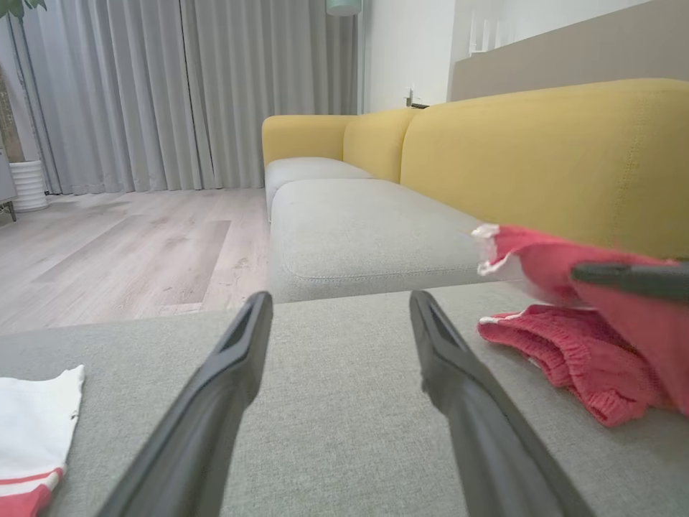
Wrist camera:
Question: Between the spot at (64,225) and the shorts seen at (633,345), which is further from where the shot was taken?
Answer: The spot at (64,225)

Question: Is it the case that the spot at (420,104) is closer to the camera than the spot at (202,342)?
Answer: Nope

Question: The spot at (376,51) is how far from the shorts seen at (633,345) in cm? Roughly is fine.
Answer: 313 cm

Question: how far away is the spot at (98,245) from the camera in this shot
(in cm) Roughly is fine.
Answer: 180 cm

